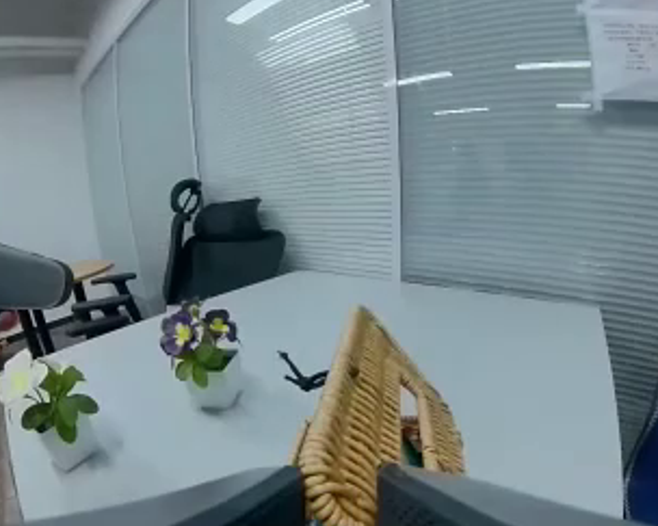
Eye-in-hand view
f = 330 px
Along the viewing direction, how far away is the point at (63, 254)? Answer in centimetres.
281.8

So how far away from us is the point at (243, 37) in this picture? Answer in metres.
1.271

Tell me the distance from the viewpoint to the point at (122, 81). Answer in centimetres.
210.7

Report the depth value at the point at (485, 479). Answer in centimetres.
26.4

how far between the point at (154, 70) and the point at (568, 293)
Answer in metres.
2.348

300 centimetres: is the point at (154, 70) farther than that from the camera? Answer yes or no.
no

